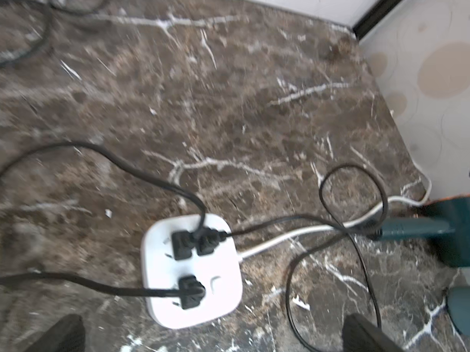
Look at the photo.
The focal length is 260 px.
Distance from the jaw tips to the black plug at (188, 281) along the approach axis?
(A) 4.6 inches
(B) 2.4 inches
A
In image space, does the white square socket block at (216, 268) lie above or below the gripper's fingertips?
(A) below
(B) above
B
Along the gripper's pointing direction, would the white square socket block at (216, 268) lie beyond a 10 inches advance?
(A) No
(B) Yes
A
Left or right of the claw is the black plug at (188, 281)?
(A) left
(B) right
A
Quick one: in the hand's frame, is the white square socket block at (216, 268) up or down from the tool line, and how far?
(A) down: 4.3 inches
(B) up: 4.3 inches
A
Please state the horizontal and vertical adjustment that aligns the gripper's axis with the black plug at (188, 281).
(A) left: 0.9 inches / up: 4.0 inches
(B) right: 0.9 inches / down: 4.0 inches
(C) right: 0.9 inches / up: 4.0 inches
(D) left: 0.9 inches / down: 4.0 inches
D
